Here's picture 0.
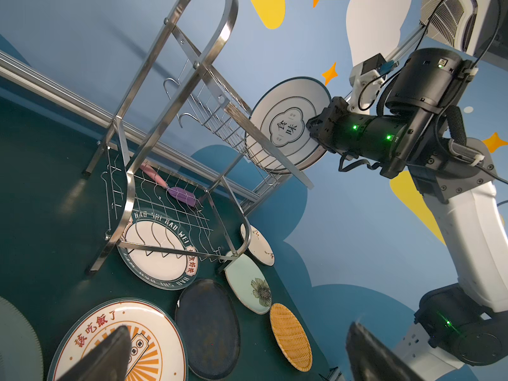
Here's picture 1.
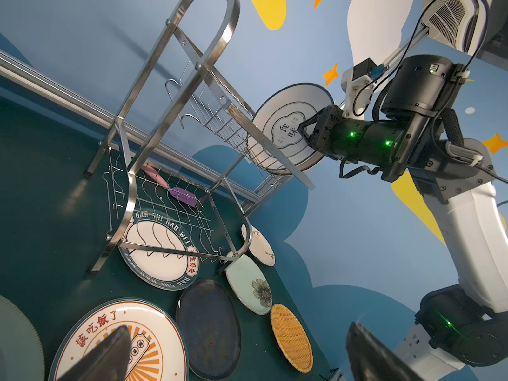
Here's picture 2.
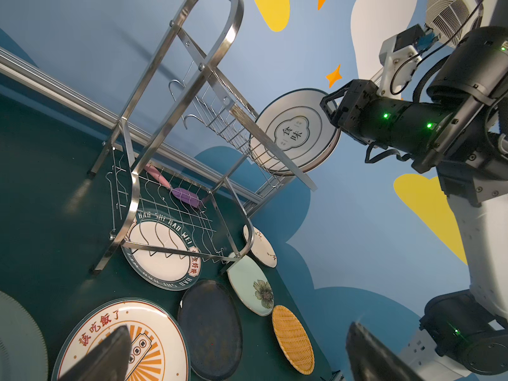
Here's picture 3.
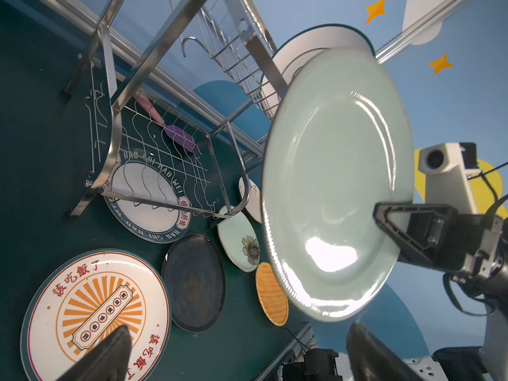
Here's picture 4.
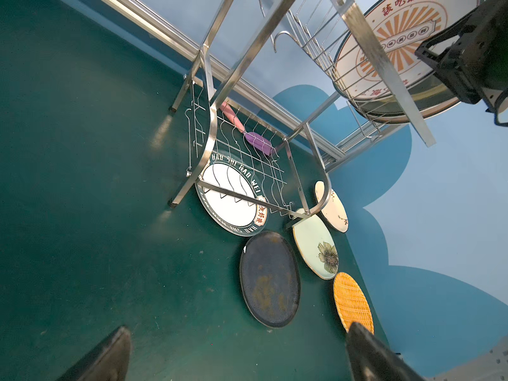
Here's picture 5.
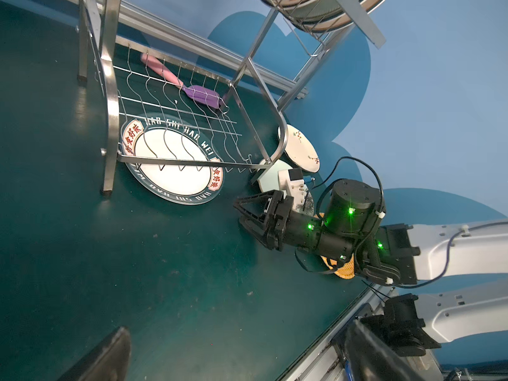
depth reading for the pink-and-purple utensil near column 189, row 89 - 0.538 metres.
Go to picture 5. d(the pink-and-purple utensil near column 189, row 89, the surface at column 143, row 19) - 0.146 metres.
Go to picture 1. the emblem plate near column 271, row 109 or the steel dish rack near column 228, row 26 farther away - The emblem plate.
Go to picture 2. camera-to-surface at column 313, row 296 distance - 0.844 metres.
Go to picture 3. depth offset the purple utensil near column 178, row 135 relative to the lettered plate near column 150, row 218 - 0.182 metres.
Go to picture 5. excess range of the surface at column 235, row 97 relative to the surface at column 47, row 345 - 0.343 metres.
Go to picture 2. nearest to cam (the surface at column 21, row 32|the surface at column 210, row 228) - The surface at column 21, row 32.
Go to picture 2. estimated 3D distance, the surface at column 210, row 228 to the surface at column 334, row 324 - 0.579 metres.
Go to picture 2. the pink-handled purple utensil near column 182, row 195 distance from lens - 0.638 metres.
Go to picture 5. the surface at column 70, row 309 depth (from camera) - 0.215 metres.
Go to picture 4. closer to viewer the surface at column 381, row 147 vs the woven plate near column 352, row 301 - The woven plate near column 352, row 301.
